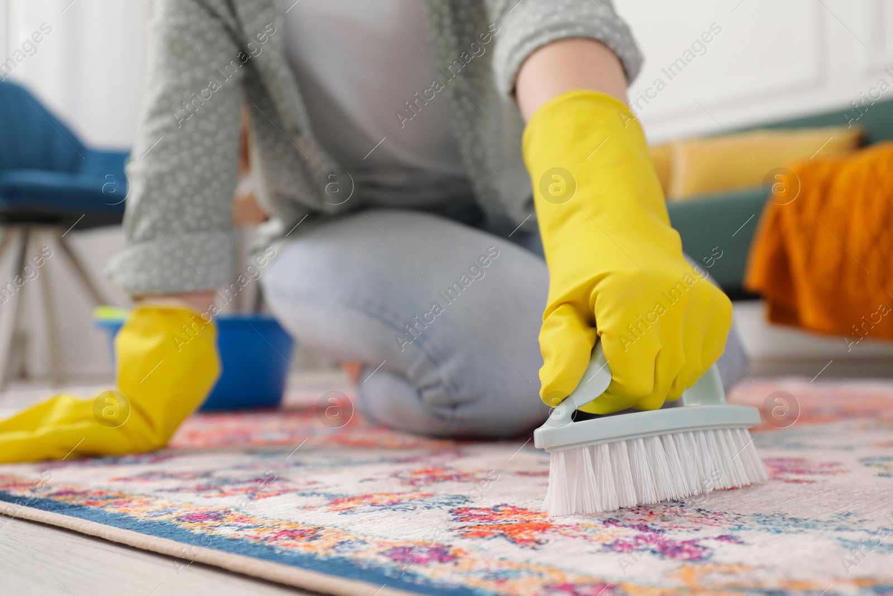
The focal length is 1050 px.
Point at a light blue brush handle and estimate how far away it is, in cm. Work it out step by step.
Pixel: (603, 379)
Edge pixels: (556, 406), (721, 384)
Size in the image = √((721 - 556)² + (406 - 384)²) = 166 px
Physical size ≈ 10.4 cm
Distance from the camera = focal length × physical size / size in the image = 1050 × 10.4 / 166 = 65.8 cm
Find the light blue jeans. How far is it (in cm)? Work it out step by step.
Pixel: (426, 320)
Edge pixels: (272, 263), (730, 381)
Size in the image = √((730 - 272)² + (381 - 263)²) = 473 px
Physical size ≈ 47.4 cm
Distance from the camera = focal length × physical size / size in the image = 1050 × 47.4 / 473 = 105.2 cm
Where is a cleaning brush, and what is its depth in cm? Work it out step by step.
Pixel: (646, 447)
Edge pixels: (535, 445), (751, 438)
Size in the image = √((751 - 535)² + (445 - 438)²) = 216 px
Physical size ≈ 13.8 cm
Distance from the camera = focal length × physical size / size in the image = 1050 × 13.8 / 216 = 67.1 cm
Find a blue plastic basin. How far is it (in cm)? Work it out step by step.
Pixel: (242, 361)
Edge pixels: (96, 323), (287, 370)
Size in the image = √((287 - 96)² + (370 - 323)²) = 197 px
Physical size ≈ 28.2 cm
Distance from the camera = focal length × physical size / size in the image = 1050 × 28.2 / 197 = 150.3 cm
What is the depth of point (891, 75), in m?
2.445
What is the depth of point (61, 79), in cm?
248.5
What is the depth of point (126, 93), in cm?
261.5
